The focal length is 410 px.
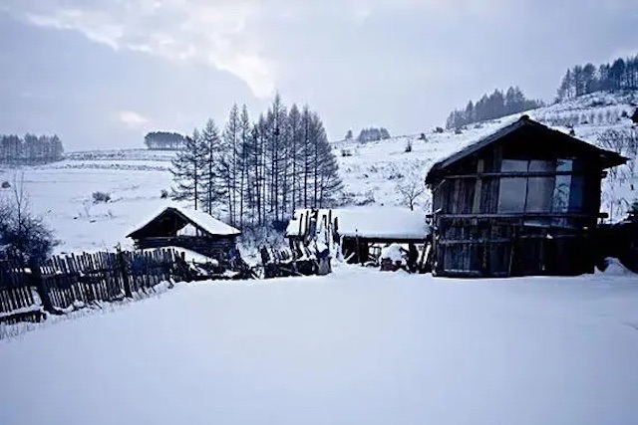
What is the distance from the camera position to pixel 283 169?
151ft

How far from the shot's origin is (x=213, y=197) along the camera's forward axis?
43906mm

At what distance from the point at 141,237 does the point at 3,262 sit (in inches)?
781

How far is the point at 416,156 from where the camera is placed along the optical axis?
196ft

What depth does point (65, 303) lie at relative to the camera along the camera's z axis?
9.97m

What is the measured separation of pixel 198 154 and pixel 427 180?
3360cm

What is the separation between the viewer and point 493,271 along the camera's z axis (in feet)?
46.2

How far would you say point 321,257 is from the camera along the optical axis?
56.4ft

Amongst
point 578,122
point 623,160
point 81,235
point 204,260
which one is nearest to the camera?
point 623,160

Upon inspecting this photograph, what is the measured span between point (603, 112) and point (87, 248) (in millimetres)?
73753

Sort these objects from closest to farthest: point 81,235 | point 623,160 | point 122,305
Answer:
1. point 122,305
2. point 623,160
3. point 81,235

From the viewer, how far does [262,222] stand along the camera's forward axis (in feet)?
138

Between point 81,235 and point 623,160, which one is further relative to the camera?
point 81,235

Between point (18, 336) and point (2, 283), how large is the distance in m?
2.19

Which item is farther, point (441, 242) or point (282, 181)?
point (282, 181)

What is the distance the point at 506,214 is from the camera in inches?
545

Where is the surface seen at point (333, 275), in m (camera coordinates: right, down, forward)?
(0.54, 2.35, 15.20)

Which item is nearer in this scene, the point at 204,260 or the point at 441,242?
the point at 441,242

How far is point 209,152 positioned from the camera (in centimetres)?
4541

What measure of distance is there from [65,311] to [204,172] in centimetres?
3708

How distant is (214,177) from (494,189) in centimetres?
3596

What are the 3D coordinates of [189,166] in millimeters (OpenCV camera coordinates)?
(-15908, -5651, 50156)

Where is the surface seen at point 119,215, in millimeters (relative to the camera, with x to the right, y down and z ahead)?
(-22850, 342, 46531)
